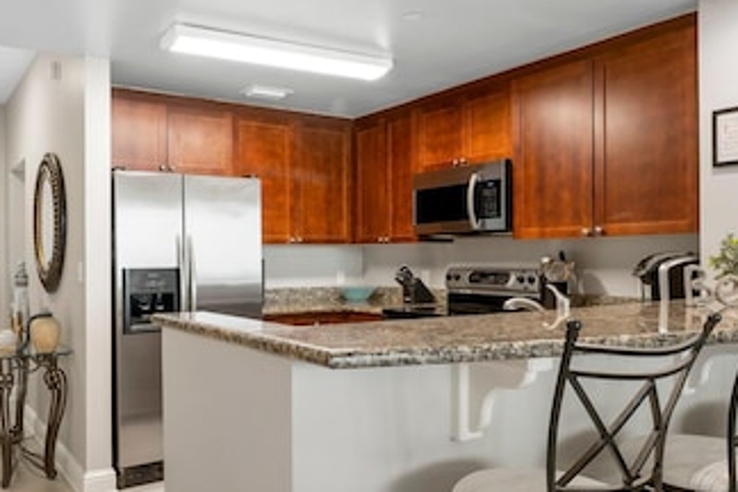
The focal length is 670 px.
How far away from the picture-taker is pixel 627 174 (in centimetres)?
333

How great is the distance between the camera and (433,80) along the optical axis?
4.18 metres

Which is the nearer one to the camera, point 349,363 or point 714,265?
point 349,363

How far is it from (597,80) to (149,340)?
8.98 ft

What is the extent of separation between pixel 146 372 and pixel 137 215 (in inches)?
35.3

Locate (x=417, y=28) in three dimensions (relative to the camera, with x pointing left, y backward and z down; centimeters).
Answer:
(-21, -321, -102)

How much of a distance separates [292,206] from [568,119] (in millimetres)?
1946

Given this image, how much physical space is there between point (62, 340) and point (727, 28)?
381cm

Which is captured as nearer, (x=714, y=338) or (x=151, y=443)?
(x=714, y=338)

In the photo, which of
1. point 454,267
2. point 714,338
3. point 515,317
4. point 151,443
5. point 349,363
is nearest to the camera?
point 349,363

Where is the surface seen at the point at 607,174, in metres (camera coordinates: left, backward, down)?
(-1.14, -3.41, -0.35)

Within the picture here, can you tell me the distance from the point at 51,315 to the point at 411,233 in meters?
2.42

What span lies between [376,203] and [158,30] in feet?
7.12

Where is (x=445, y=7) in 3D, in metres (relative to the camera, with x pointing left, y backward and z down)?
(-0.31, -2.96, -1.03)

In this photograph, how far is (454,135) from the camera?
429 centimetres

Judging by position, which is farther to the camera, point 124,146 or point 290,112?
point 290,112

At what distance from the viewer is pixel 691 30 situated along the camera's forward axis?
309 cm

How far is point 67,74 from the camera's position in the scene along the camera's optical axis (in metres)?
3.76

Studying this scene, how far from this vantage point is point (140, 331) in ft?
12.0

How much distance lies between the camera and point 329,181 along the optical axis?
16.2 feet

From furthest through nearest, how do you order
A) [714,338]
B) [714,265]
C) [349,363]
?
1. [714,265]
2. [714,338]
3. [349,363]

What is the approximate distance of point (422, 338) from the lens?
4.99 feet

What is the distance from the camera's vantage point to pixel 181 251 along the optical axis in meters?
3.82
